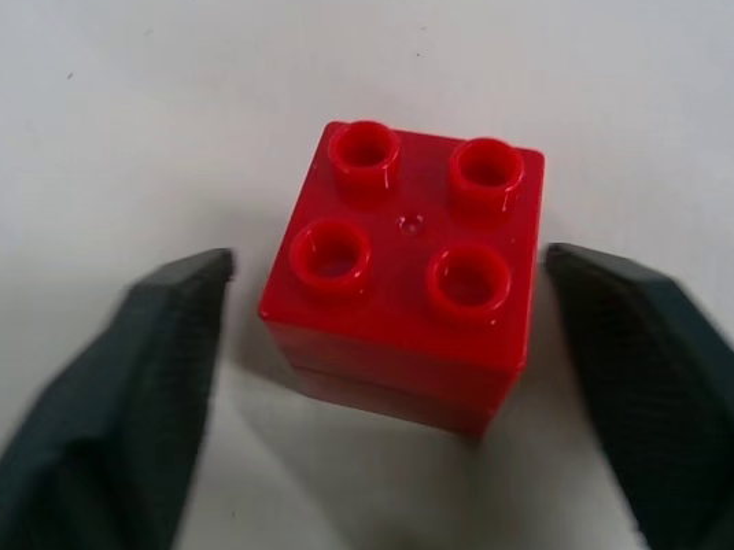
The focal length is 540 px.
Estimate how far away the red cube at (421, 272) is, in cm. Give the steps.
Physical size ≈ 3.6 cm
Edge pixels: (283, 238), (531, 300)
Size in the image = √((531 − 283)² + (300 − 238)²) = 256 px
Distance = focal length × physical size ÷ size in the image = 540 × 3.6 ÷ 256 = 7.6 cm
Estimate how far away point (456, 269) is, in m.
0.073
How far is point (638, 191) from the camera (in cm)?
12.1
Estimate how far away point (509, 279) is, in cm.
6.9
